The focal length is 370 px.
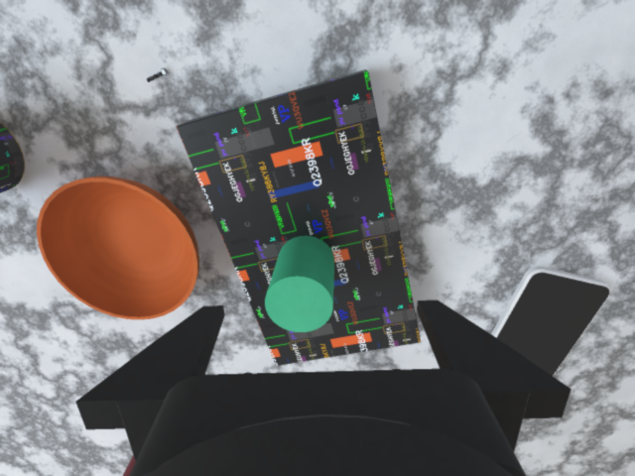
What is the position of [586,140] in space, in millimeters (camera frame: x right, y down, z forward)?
(196, -71, 272)

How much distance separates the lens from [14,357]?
403 mm

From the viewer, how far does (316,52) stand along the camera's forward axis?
0.257 meters

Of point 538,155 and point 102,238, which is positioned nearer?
point 538,155

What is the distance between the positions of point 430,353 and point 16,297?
1.341ft

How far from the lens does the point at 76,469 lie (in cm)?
48.6

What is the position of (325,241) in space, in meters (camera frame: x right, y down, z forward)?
(0.006, 0.003, 0.287)

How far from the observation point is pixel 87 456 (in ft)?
1.549

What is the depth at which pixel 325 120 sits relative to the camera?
0.812ft

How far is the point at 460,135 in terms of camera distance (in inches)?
10.85

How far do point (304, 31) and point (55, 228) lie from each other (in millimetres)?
244

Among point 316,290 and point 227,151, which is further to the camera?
point 227,151

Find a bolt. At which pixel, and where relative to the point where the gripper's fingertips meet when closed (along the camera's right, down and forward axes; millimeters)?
(158, 74), offset (-114, -142, 126)

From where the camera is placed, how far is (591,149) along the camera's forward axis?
275 mm

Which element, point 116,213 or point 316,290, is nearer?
point 316,290

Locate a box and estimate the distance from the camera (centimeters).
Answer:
(316, 192), 27.0 centimeters

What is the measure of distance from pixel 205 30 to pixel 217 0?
0.020 meters

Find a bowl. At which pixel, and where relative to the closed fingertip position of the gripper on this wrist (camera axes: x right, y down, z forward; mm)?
[118,247], offset (-176, -18, 190)

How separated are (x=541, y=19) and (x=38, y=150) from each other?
379 millimetres

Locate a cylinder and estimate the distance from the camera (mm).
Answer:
(302, 286), 236 mm

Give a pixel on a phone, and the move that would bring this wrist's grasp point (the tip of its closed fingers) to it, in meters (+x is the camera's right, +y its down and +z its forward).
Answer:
(550,314), offset (0.204, 0.042, 0.190)

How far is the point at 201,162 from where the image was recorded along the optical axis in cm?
26.5
